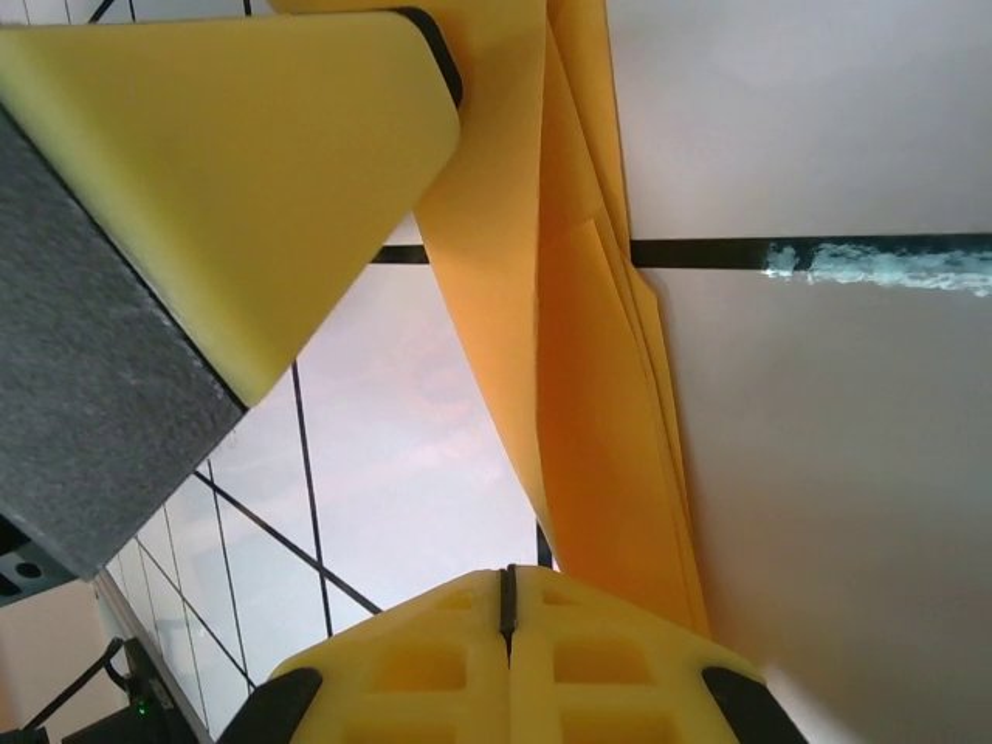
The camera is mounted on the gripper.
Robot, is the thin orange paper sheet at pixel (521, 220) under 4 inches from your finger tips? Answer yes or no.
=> yes
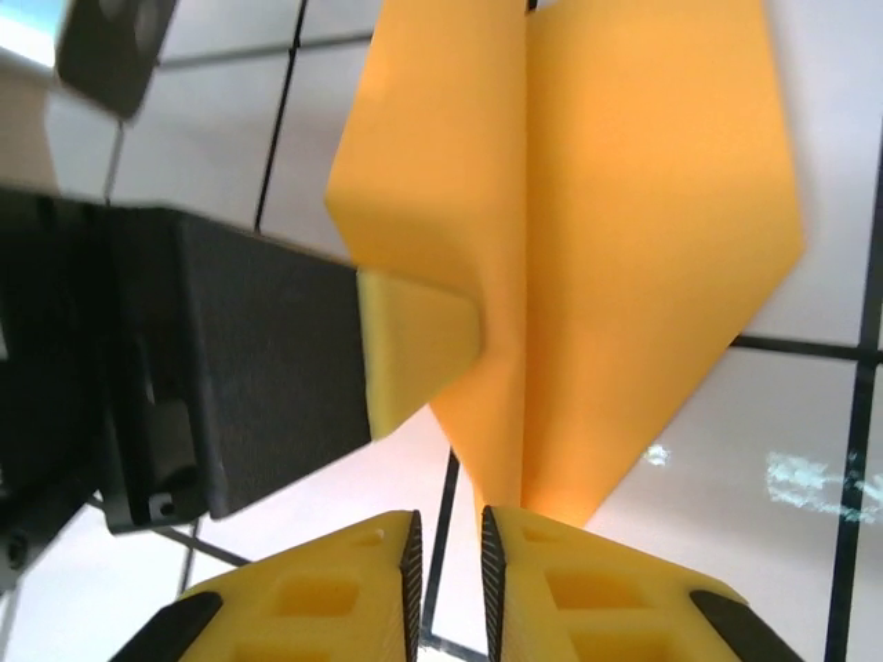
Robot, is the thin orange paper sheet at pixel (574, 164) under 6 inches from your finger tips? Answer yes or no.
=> yes
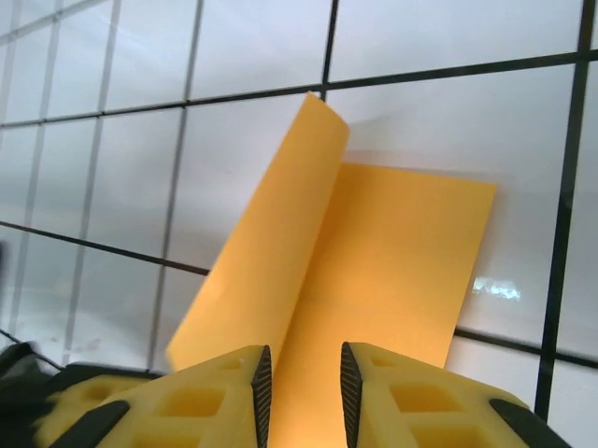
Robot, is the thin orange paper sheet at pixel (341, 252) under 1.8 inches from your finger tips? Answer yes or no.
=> no
